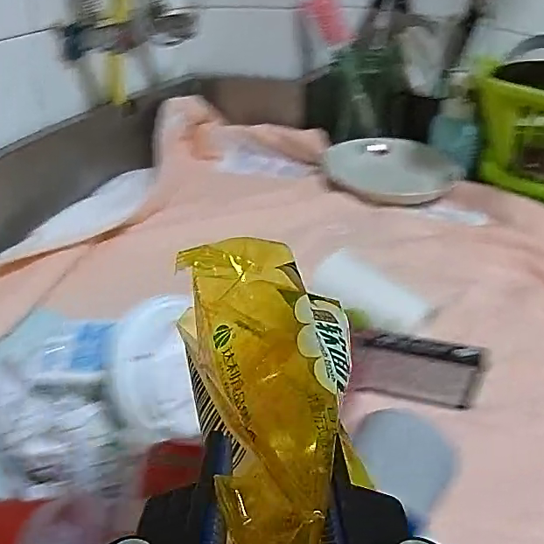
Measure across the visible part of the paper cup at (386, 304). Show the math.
True span ≈ 8.7 cm
Edge pixels: (319, 264), (423, 327)
Span in the image = √((423 - 319)² + (327 - 264)²) = 122 px
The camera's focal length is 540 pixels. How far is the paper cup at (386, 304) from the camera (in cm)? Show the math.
Distance from the camera = focal length · true span / span in the image = 540 · 8.7 / 122 = 38.5 cm
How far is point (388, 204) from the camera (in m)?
0.63
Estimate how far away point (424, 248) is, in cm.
54.1
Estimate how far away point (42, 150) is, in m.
0.50
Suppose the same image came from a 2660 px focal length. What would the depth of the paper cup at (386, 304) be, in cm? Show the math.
Distance from the camera = focal length · true span / span in the image = 2660 · 8.7 / 122 = 189.7 cm
